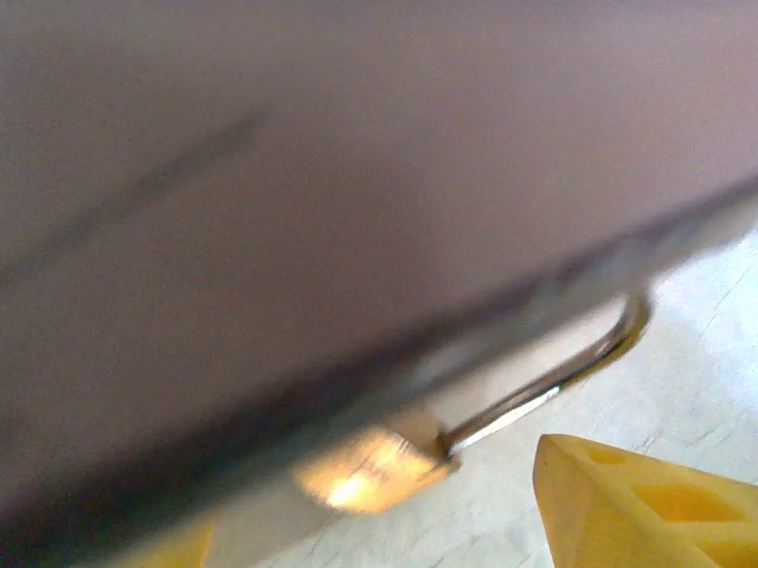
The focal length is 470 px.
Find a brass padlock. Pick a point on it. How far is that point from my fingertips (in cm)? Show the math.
Where the fingertips would meet: pixel (376, 461), depth ≈ 9.3 cm
Brass padlock: pixel (396, 458), depth ≈ 8.4 cm
Ahead = object depth - fingertip depth = 8.4 - 9.3 = -0.9 cm
Right of the fingertips ≈ 0.4 cm
Down from the fingertips ≈ -0.4 cm
Straight-line distance = sqrt(ahead^2 + right^2 + down^2) = sqrt((-0.9)^2 + 0.4^2 + (-0.4)^2) = 1.1 cm
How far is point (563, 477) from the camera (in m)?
0.081
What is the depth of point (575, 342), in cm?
13.7
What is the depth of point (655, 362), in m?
0.151
